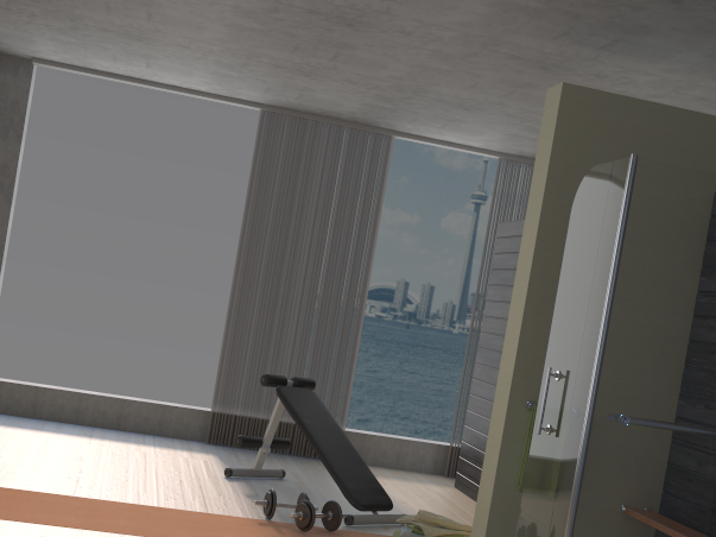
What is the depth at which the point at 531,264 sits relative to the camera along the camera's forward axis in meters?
5.10

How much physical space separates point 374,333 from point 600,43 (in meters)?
34.1

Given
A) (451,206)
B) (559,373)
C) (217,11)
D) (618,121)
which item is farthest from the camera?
(451,206)

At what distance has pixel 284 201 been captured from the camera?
28.1 ft

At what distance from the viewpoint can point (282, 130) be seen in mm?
8563

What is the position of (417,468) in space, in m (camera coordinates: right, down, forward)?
(0.50, 1.70, 8.86)

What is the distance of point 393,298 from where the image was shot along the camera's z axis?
39.1 meters

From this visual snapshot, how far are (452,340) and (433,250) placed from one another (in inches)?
133

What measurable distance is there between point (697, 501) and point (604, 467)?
44cm

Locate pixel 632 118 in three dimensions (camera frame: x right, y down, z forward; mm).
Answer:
(1336, -729, 5200)

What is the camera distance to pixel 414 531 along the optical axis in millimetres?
5752

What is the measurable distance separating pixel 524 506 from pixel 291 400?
8.19 ft

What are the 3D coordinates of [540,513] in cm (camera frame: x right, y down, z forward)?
(79, 106, 451)

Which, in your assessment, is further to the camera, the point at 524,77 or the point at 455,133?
the point at 455,133

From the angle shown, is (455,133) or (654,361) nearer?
(654,361)

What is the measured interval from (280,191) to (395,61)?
2.49m

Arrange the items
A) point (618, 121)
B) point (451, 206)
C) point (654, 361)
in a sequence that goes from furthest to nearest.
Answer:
point (451, 206), point (618, 121), point (654, 361)

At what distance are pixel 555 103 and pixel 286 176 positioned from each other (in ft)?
12.2

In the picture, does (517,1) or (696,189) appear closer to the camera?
(696,189)

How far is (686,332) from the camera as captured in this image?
4.33 meters

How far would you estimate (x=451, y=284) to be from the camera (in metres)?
38.4

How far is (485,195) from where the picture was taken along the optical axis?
3836cm

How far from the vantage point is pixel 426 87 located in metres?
6.90
